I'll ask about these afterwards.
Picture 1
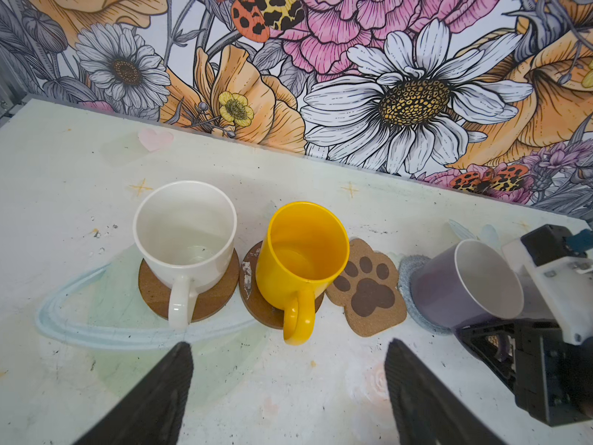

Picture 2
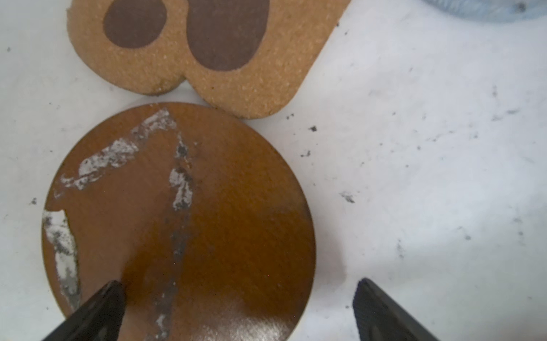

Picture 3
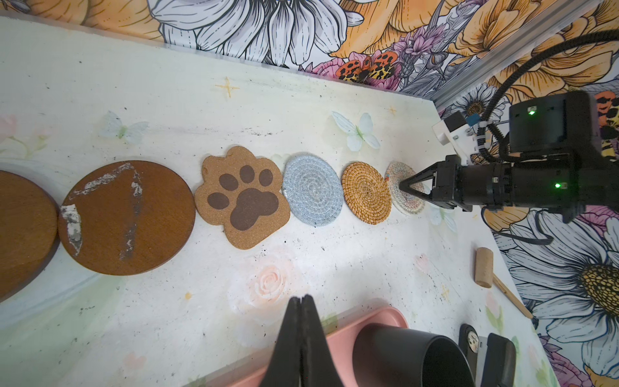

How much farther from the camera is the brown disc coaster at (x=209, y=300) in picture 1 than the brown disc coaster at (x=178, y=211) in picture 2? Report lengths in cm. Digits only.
18.9
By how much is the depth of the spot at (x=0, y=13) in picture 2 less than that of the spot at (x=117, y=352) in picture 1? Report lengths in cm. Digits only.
16.1
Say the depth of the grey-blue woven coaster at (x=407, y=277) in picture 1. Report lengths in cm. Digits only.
37.3
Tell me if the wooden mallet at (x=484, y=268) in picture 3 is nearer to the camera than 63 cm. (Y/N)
Y
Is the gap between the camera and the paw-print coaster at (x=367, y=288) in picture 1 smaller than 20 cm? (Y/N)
N
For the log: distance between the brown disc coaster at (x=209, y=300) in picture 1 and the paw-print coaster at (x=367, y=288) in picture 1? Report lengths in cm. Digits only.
20.5
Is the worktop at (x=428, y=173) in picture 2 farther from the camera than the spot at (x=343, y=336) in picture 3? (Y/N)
N
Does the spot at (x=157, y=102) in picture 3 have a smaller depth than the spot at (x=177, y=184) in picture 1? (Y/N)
N
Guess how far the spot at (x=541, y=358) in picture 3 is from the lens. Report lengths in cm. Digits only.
45.0
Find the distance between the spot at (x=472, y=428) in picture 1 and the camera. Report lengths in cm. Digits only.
6.1
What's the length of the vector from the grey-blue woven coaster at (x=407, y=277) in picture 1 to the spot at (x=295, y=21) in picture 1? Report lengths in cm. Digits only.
36.2
